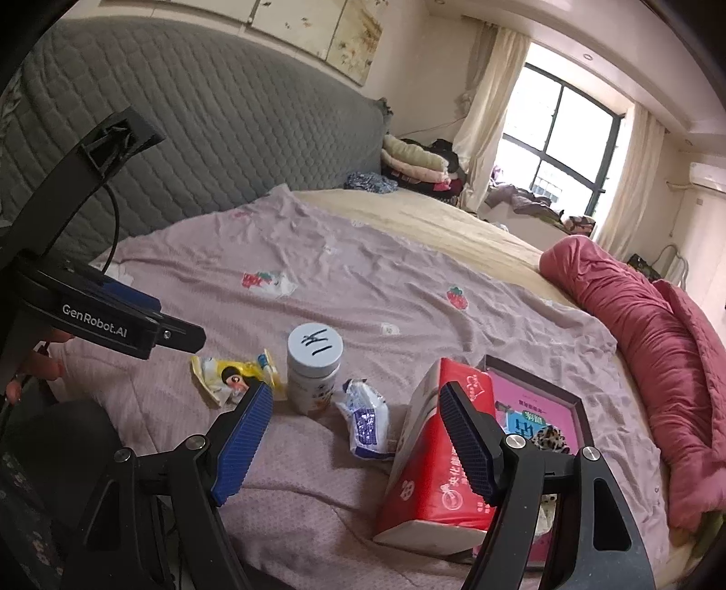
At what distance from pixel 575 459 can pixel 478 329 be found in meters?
0.445

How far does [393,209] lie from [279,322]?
0.928 meters

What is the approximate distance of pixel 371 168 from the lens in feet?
5.659

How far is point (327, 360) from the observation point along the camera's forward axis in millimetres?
232

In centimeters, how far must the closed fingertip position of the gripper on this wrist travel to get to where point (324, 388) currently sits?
13.6

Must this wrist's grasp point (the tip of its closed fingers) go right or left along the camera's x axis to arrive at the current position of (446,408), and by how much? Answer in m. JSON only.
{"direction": "right", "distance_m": 0.036}

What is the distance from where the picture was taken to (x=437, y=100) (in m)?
2.221

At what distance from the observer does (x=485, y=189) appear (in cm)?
234.6

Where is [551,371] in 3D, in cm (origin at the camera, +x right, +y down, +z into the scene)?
(39.2, 12.5, 46.2)

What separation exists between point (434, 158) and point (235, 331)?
6.403 feet

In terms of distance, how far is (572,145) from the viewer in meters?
2.334

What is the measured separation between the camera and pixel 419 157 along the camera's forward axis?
1774 millimetres

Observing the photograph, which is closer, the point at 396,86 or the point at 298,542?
the point at 298,542

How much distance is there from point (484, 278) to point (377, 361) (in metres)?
0.482

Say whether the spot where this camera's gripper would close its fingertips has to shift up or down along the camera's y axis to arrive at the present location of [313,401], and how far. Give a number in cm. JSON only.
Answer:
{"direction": "down", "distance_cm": 5.6}

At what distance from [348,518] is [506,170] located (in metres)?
3.822

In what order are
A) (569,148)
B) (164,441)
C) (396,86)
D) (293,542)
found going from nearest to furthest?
(293,542) → (164,441) → (396,86) → (569,148)

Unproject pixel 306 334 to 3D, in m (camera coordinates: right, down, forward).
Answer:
(-0.047, 0.022, 0.248)

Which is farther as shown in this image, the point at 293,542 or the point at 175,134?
the point at 175,134

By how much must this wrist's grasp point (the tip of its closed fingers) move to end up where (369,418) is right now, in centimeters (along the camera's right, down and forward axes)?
(1.0, 7.0, 13.4)

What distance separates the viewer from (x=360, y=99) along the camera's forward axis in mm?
1333

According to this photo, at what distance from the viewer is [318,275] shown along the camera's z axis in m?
0.539

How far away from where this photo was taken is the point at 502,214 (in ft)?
8.523

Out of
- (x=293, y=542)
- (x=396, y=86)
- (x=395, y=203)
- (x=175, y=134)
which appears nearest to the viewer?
(x=293, y=542)

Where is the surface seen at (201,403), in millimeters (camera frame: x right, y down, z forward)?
(-164, 97, 250)

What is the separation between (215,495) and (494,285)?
783 mm

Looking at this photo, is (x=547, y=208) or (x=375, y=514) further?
(x=547, y=208)
